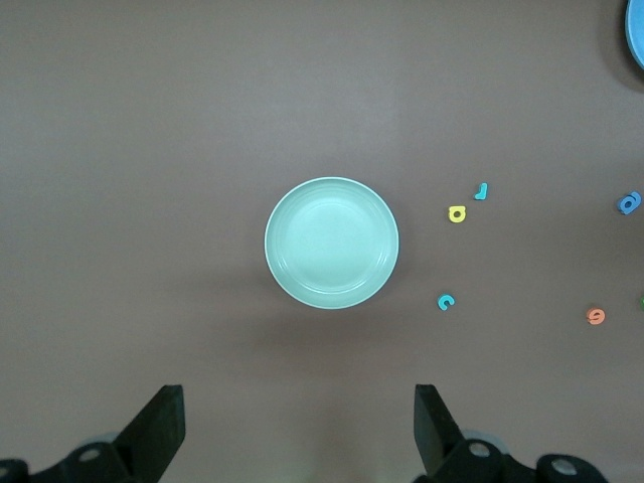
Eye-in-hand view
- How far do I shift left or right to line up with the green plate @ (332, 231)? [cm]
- right by 2.1 centimeters
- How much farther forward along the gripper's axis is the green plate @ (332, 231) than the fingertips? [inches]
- ~17.1 inches
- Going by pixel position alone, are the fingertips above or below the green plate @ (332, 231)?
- below
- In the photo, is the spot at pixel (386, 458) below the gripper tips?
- yes
